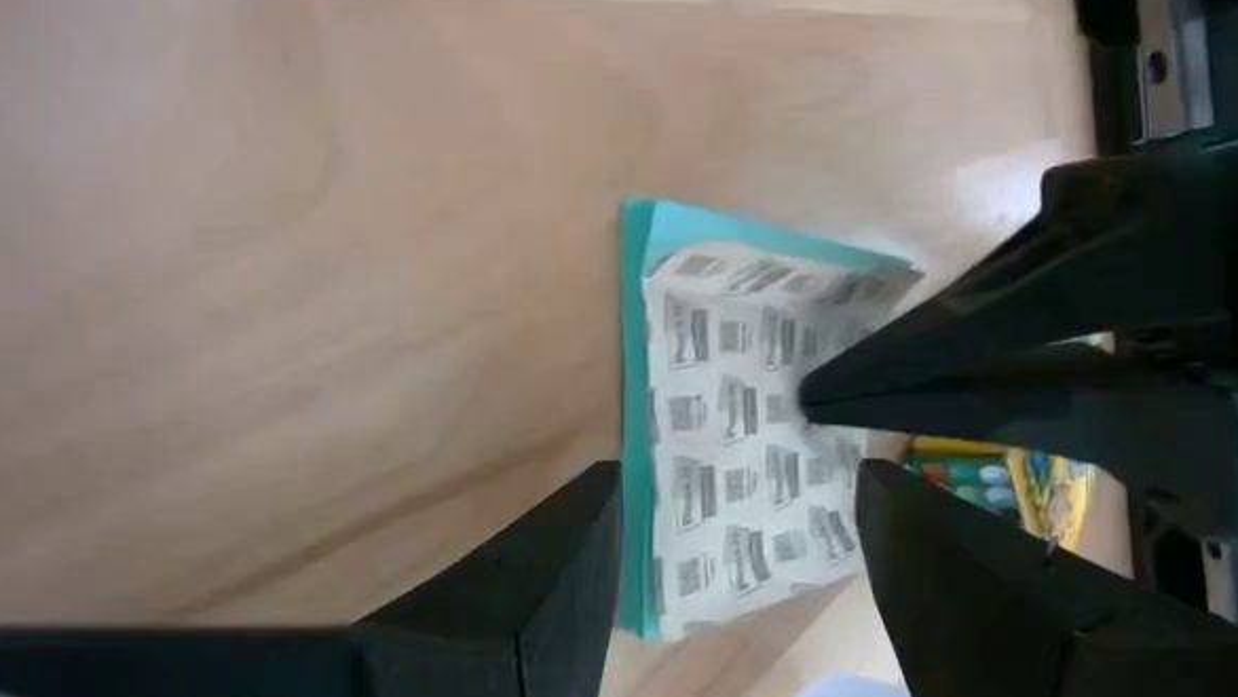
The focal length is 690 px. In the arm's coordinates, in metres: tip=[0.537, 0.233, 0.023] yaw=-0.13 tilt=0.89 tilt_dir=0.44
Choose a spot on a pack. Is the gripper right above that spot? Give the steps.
Pack: pixel (723, 442)
Where the gripper would land: (637, 476)
Error right in the picture ≈ 0.025 m
Error up in the picture ≈ 0.005 m
Picture right, in the arm's axes = (cos(yaw), sin(yaw)) = (cos(-0.13), sin(-0.13)) = (0.992, -0.130)
Picture up, in the arm's axes = (-sin(yaw), cos(yaw)) = (0.130, 0.992)
Move = error right · picture right + error up · picture up = 0.025 · (0.992, -0.130) + 0.005 · (0.130, 0.992) = (0.025, 0.002) m
Target = tip + move = (0.537, 0.233) + (0.025, 0.002) = (0.562, 0.235) m
Length of the move = √(0.025² + 0.002²) = 0.025 m
Lined up (within 0.02 m)? 0.025 ≥ 0.02, so no
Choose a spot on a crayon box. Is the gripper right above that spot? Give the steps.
Crayon box: pixel (998, 488)
Where the gripper would land: (637, 476)
Error right in the picture ≈ 0.114 m
Error up in the picture ≈ -0.008 m
Picture right, in the arm's axes = (cos(yaw), sin(yaw)) = (cos(-0.13), sin(-0.13)) = (0.992, -0.130)
Picture up, in the arm's axes = (-sin(yaw), cos(yaw)) = (0.130, 0.992)
Move = error right · picture right + error up · picture up = 0.114 · (0.992, -0.130) + (-0.008) · (0.130, 0.992) = (0.112, -0.023) m
Target = tip + move = (0.537, 0.233) + (0.112, -0.023) = (0.649, 0.210) m
Length of the move = √(0.112² + (-0.023)²) = 0.114 m
Lined up (within 0.02 m)? 0.114 ≥ 0.02, so no
